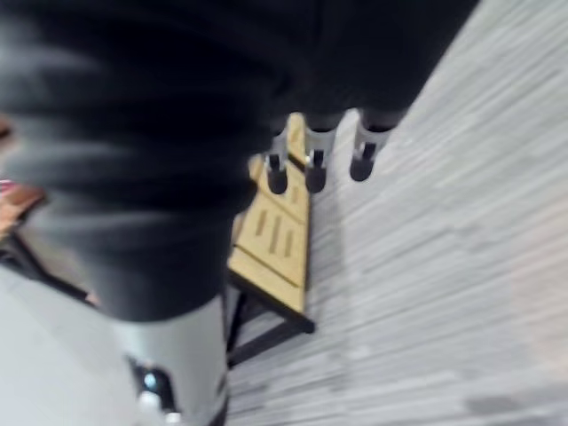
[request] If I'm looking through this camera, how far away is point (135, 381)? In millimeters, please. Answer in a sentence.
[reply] From the viewpoint of this photo, point (135, 381) is 77 mm away.
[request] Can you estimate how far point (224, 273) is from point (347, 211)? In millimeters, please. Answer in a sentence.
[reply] The vector from point (347, 211) to point (224, 273) has a length of 929 mm.
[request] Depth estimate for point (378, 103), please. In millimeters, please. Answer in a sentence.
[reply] Point (378, 103) lies at roughly 79 mm from the camera.
